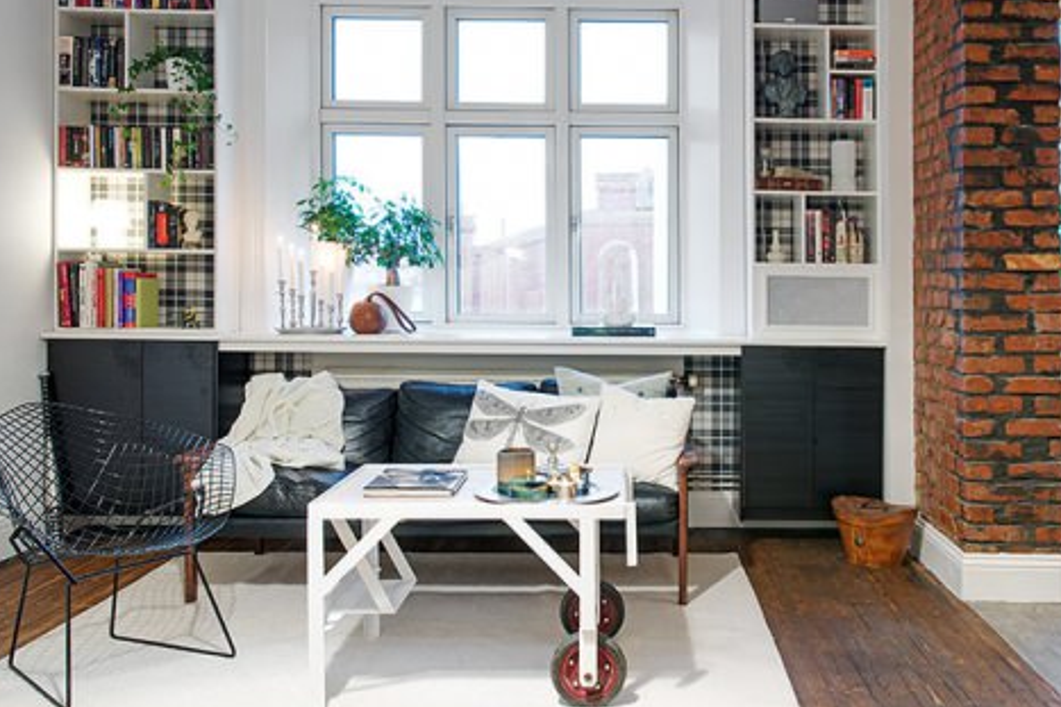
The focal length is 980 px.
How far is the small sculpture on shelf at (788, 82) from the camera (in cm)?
480.9
